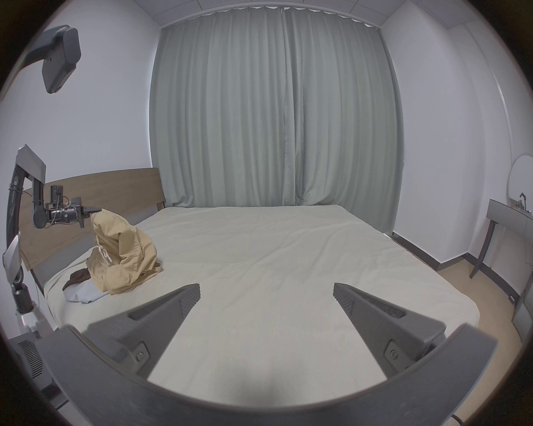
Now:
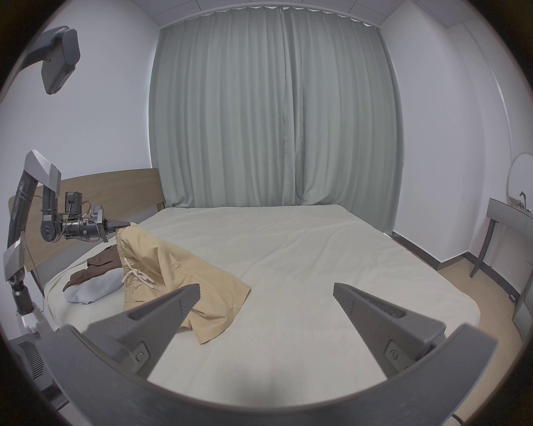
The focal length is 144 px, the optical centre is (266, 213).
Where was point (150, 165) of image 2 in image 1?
[150, 165]
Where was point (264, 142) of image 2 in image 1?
[265, 142]
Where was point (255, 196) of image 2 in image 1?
[256, 196]
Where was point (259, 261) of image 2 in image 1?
[259, 261]
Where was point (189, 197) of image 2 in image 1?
[189, 197]
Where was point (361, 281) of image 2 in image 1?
[361, 281]
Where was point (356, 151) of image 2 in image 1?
[356, 152]
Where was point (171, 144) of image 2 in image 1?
[171, 143]
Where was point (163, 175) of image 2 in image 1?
[163, 174]
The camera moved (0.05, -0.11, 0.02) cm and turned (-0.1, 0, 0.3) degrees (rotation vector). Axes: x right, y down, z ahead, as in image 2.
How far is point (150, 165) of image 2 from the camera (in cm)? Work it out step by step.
Match in image 1: (150, 165)
Lens distortion: too large to triangulate
Estimated depth ≈ 131.5 cm
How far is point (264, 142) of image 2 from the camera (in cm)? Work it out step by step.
Match in image 1: (265, 142)
Lens distortion: small
Without the rotation = (265, 142) rotated by (0.1, 0, -0.3) degrees = (265, 142)
Shift in x = 265 − 264 = 1 px, too small to triangulate
Estimated depth ≈ 130.3 cm
